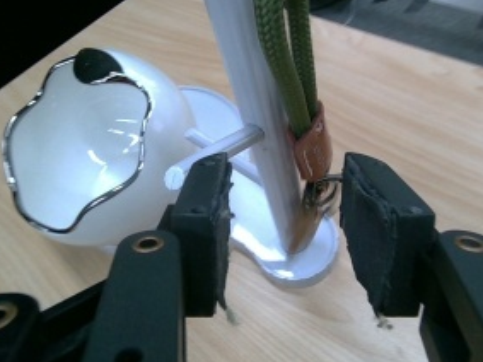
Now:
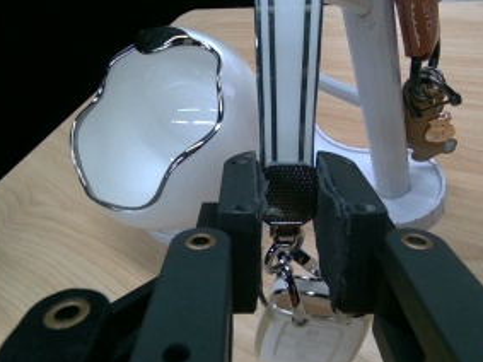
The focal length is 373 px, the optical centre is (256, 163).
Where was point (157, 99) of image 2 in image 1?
[100, 105]
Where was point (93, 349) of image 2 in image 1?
on the gripper
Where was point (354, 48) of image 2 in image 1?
[255, 154]
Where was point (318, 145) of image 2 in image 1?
[244, 179]
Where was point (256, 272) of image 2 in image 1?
on the gripper
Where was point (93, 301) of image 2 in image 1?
on the gripper
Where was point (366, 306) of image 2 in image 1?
on the gripper
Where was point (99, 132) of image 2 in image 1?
[36, 132]
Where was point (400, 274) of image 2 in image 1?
on the gripper
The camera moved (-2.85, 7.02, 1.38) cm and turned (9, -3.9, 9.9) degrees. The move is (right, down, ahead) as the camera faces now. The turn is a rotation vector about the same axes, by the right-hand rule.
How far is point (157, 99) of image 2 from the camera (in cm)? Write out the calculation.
Same point in image 1: (100, 105)
Lens distortion: small
Without the rotation = (100, 105) rotated by (-9, 3.9, -9.9) degrees = (127, 189)
Parallax in y = 189 - 99 = 90 px
Pixels from centre = 189 - 163 = 26 px
Depth = (focal length * move down - pixels from centre * move ahead) / parallax = (373 * 7.02 - 26 * 1.38) / 90 = (2618.46 - 35.88) / 90 = 2582.58 / 90 = 28.7 cm
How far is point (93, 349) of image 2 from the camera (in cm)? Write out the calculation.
Same point in image 1: it moves with the camera, so can't triangulate
Depth by eye ≈ 5.2 cm
